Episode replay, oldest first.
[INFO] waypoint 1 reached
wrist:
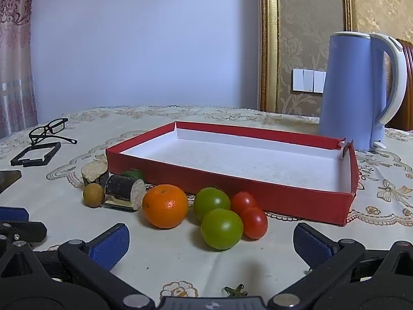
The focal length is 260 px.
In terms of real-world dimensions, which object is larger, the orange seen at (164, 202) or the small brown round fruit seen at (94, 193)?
the orange

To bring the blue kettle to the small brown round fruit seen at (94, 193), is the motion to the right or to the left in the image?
left

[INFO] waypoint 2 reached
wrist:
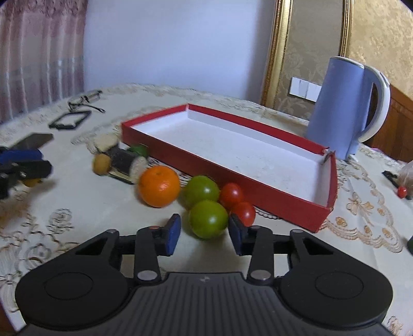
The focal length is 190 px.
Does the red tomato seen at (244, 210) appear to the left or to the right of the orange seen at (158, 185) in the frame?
right

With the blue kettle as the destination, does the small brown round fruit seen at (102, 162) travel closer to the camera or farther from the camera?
farther

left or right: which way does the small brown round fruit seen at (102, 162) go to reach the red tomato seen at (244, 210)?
right

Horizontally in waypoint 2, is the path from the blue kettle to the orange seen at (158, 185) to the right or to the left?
left

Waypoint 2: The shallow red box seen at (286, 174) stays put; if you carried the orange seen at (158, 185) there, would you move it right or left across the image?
right

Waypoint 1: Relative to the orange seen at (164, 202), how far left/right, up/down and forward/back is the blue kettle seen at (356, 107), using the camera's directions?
right by 31.6 cm, up by 14.3 cm and forward by 19.6 cm

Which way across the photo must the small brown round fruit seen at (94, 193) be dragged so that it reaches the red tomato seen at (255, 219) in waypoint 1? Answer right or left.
right

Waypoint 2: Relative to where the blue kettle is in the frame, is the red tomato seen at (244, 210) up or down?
down

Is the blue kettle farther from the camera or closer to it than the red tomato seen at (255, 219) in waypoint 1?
farther

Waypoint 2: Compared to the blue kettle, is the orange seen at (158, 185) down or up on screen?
down

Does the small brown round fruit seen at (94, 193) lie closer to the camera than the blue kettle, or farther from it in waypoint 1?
closer

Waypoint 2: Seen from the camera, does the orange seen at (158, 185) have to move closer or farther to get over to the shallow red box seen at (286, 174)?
farther

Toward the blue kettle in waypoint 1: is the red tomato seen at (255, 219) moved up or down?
up

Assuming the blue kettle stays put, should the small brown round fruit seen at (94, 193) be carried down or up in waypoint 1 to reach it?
up

